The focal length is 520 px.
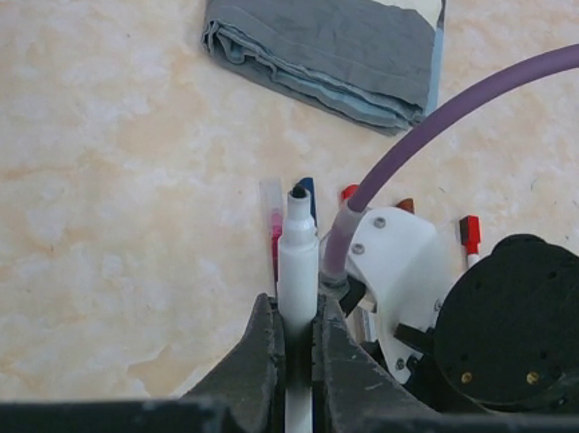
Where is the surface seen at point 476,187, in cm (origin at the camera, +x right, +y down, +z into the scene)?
(16.9, -2.6, 46.9)

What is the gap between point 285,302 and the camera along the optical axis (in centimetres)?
11.9

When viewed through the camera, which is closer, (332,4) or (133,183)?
(133,183)

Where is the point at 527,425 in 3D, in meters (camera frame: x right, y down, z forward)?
(0.015, 0.014, 0.033)

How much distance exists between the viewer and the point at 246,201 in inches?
15.74

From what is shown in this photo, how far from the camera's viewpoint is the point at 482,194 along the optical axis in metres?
0.467

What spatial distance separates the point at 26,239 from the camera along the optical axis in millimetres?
344

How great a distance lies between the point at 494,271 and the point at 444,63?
397 millimetres

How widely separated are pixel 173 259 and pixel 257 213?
73mm

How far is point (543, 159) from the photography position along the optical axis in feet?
1.664

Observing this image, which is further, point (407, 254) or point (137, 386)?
point (137, 386)

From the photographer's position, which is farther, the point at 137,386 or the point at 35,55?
the point at 35,55

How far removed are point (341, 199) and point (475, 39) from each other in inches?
10.28

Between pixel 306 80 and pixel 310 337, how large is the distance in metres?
0.365

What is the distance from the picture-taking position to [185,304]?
1.169 ft

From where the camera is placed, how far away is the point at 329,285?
9.54 inches

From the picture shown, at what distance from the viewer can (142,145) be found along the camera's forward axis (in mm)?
395

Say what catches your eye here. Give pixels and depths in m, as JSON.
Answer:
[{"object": "white pen", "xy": [297, 255], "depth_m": 0.109}]
